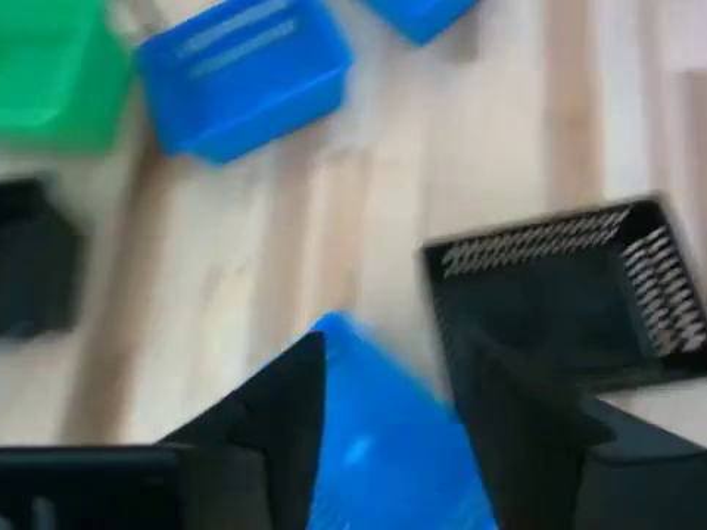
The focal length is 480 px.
Could you check whether the gripper is right or left of the blue basket near <243, 71> in this image?
Answer: right
Getting the black basket near <570, 281> to the blue basket near <243, 71> means moving it which way on screen, right or left?
Answer: left
vertically in the picture, does the blue basket near <243, 71> go down or up to reach the black basket near <570, 281>?
Answer: down
Would 12 in of travel straight ahead put the fingertips short of the black basket near <570, 281>?
Answer: no
